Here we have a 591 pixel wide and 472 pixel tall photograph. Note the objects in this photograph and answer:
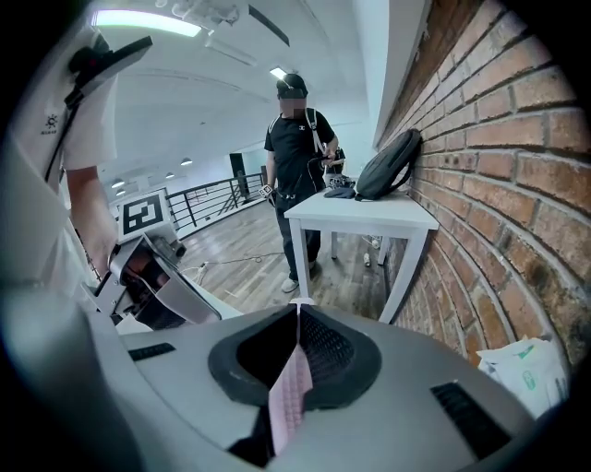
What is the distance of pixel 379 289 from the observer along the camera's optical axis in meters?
1.056

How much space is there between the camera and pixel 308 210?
596mm

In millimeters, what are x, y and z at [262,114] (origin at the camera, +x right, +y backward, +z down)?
(-1087, -3229, -3676)

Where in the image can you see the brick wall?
[499, 183]

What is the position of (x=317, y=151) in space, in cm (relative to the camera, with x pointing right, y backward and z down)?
(12.1, -86.3, -60.4)

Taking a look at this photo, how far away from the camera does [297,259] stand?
0.716m

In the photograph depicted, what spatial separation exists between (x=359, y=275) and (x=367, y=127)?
3.518m

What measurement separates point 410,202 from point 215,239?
2.877 m

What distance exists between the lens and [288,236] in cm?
114.1

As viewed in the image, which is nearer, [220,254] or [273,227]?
[220,254]

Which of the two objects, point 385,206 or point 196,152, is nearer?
point 385,206

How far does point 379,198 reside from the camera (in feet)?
2.121

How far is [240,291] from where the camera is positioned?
1.255 m

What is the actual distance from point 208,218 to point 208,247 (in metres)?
1.771

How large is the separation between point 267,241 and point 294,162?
146.0 centimetres

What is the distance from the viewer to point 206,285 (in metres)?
1.355

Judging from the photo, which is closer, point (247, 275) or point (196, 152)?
point (247, 275)

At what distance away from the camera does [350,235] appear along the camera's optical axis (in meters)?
1.929
